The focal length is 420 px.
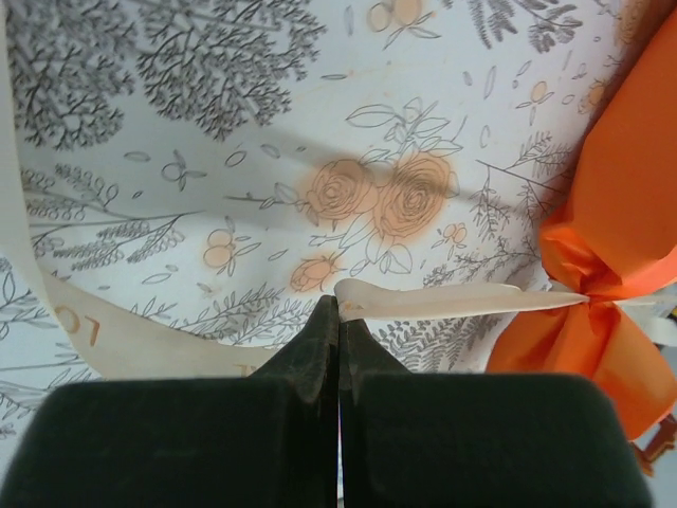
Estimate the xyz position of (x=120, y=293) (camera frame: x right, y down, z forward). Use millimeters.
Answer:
(-73, 13, 141)

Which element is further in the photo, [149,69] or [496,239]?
[496,239]

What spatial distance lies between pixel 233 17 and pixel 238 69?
0.013m

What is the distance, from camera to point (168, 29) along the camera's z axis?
10.7cm

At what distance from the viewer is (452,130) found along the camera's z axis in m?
0.177

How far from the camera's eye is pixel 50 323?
134mm

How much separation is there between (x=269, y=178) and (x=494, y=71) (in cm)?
10.5

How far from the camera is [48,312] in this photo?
131mm

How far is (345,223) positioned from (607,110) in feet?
0.529

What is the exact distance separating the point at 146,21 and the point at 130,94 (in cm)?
1.9

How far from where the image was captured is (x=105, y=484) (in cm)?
2.9

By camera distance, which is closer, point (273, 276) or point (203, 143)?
point (203, 143)

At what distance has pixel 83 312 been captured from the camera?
13.7 centimetres

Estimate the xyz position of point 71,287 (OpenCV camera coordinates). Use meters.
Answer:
(-0.084, 0.010, 0.131)

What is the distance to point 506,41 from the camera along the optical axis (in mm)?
165

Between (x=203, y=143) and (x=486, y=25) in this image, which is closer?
(x=203, y=143)

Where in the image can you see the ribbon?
[444, 301]

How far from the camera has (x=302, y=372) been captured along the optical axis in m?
0.082

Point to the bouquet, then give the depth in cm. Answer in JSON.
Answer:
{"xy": [619, 228], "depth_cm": 19.9}
